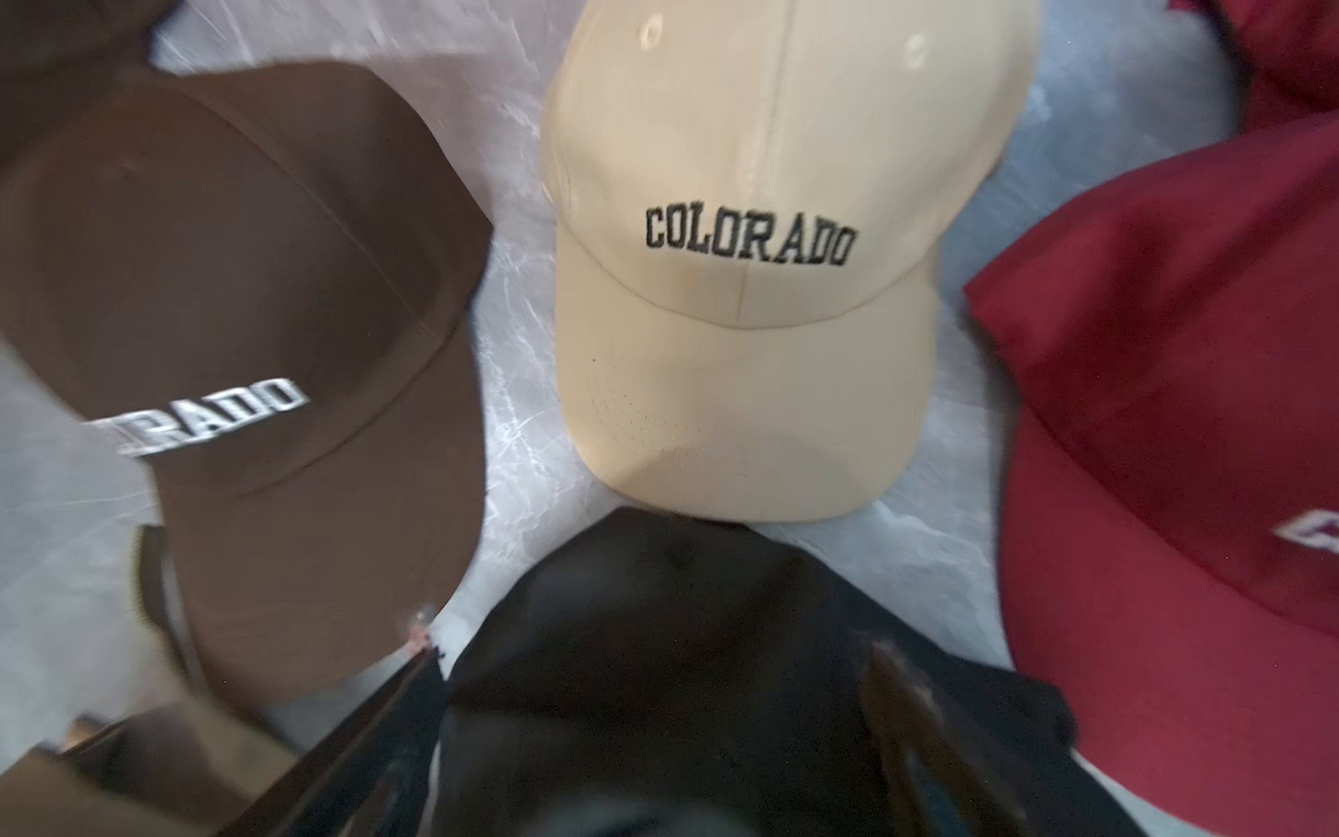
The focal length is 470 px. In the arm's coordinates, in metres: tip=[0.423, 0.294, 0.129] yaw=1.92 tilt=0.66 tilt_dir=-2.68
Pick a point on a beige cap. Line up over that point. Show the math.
Beige cap: pixel (774, 144)
Where the gripper would land: (680, 586)
Gap right in the picture ≈ 0.032 m
Gap up in the picture ≈ 0.135 m
Picture right, in the arm's axes = (cos(yaw), sin(yaw)) = (cos(1.92), sin(1.92)) = (-0.342, 0.940)
Picture up, in the arm's axes = (-sin(yaw), cos(yaw)) = (-0.940, -0.342)
Move = gap right · picture right + gap up · picture up = 0.032 · (-0.342, 0.940) + 0.135 · (-0.940, -0.342) = (-0.138, -0.016) m
Target = tip + move = (0.423, 0.294) + (-0.138, -0.016) = (0.285, 0.278) m
Distance to move = √((-0.138)² + (-0.016)²) = 0.139 m
Lined up before the move (within 0.02 m)? 0.139 ≥ 0.02, so no
